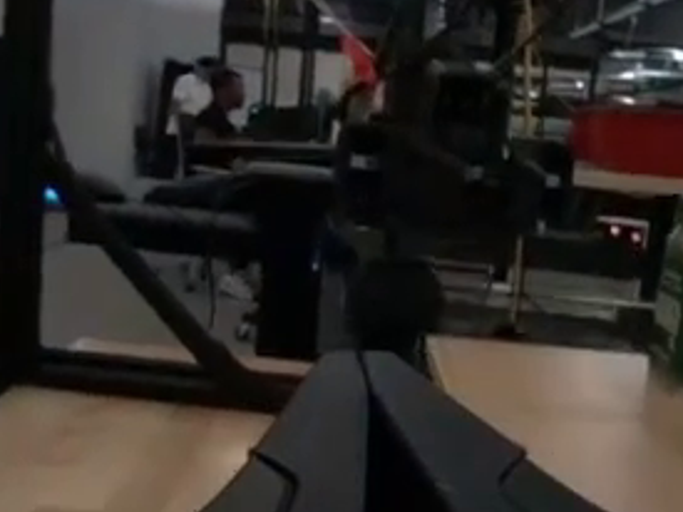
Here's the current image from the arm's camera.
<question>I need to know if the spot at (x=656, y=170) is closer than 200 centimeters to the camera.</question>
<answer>no</answer>
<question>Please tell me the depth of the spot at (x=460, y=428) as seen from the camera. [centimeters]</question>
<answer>8.1 centimeters</answer>
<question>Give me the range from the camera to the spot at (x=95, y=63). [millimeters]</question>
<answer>5170 millimeters</answer>
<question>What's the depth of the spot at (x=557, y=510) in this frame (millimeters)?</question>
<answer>66 millimeters</answer>
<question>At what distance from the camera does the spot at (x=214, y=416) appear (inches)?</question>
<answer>30.2 inches</answer>
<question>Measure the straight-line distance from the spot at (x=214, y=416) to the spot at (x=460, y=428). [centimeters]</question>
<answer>71.1 centimeters</answer>
